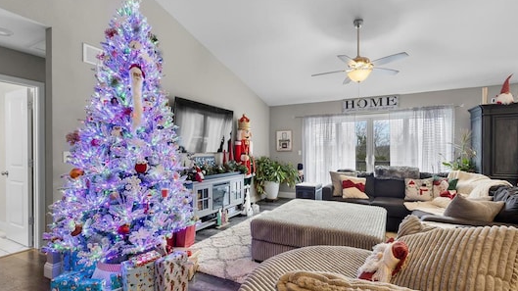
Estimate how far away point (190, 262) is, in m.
2.55
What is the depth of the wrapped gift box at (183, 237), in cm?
297.3
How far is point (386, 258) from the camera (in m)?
1.12
